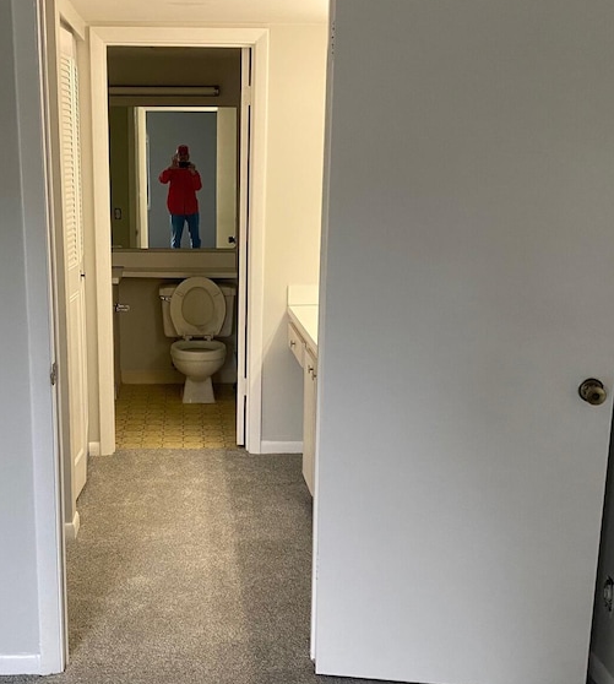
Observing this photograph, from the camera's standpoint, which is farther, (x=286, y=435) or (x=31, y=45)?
(x=286, y=435)

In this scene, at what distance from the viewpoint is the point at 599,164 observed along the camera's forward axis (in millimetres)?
2181

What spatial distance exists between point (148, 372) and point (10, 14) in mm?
4149

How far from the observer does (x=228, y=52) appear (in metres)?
5.68

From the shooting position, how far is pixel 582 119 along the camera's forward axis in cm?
217

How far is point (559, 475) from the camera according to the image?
2339mm

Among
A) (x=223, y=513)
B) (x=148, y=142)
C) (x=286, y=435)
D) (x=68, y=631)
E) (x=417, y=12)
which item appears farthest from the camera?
(x=148, y=142)

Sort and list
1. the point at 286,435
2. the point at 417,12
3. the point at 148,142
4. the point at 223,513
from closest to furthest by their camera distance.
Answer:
the point at 417,12 < the point at 223,513 < the point at 286,435 < the point at 148,142

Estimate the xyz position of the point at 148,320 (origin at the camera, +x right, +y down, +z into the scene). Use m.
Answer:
(-1.14, -0.15, 6.10)

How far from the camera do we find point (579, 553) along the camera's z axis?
7.80ft

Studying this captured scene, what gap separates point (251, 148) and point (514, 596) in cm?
270

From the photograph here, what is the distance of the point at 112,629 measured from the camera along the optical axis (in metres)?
2.75

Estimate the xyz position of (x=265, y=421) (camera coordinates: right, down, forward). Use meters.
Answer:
(-0.22, 0.42, 4.54)

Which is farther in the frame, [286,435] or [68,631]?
[286,435]

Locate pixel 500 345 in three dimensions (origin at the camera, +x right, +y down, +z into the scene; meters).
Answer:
(0.52, 0.01, 2.29)

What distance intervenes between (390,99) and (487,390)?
0.81m

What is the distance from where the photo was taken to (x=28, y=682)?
2461 mm

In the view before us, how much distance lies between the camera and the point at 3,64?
2.21 meters

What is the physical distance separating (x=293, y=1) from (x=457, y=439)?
219 cm

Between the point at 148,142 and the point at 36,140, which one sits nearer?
the point at 36,140

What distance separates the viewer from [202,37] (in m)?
4.18

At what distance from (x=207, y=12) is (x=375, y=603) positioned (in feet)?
9.01

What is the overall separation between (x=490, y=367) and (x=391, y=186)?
21.7 inches
